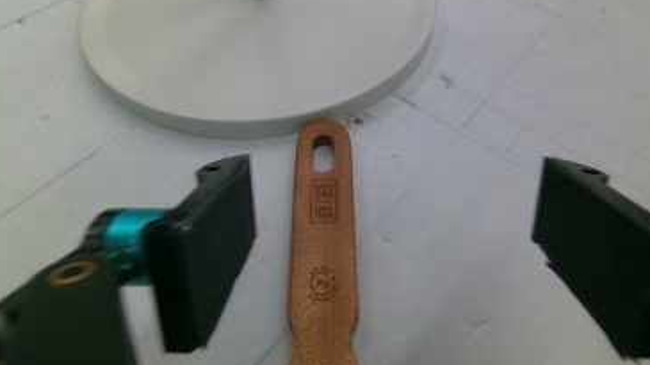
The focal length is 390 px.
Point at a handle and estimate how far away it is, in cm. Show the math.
Location: (323, 241)
Edges: (291, 246), (355, 246)
Size in pixels = 355 − 291 = 64 px
Actual size ≈ 2.4 cm
Depth = focal length × actual size / size in pixels = 390 × 2.4 / 64 = 14.6 cm
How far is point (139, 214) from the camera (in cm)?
7.9
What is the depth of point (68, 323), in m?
0.052
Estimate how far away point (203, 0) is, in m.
0.228
